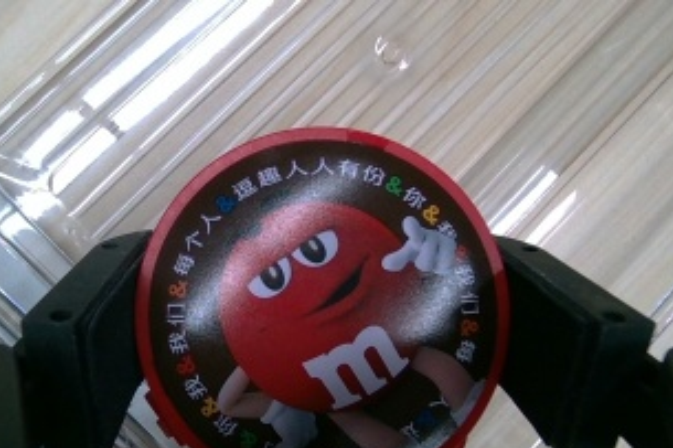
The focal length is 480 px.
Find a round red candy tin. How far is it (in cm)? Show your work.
Location: (323, 285)
Endpoints: (137, 315), (506, 315)
Span in the image = 506 − 137 = 369 px
Actual span ≈ 6.1 cm
Depth = focal length × actual span / span in the image = 480 × 6.1 / 369 = 7.9 cm
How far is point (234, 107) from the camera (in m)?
0.164
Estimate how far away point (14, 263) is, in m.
0.153
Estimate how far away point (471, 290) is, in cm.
7.8
